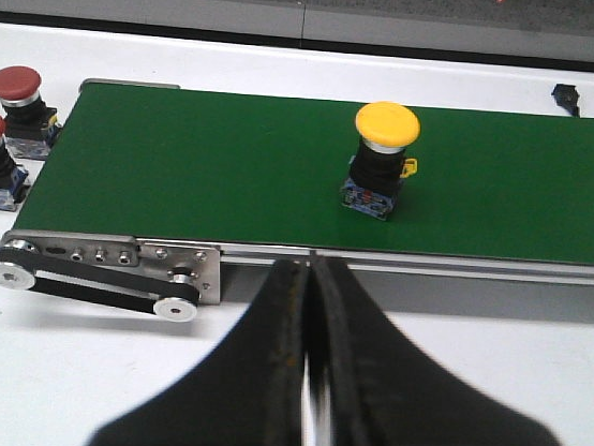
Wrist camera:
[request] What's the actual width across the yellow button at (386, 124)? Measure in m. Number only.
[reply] 0.04
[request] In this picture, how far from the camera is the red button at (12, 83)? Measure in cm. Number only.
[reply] 41
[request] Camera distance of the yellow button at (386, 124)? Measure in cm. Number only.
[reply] 31
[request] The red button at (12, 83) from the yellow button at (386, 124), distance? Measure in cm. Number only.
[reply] 29
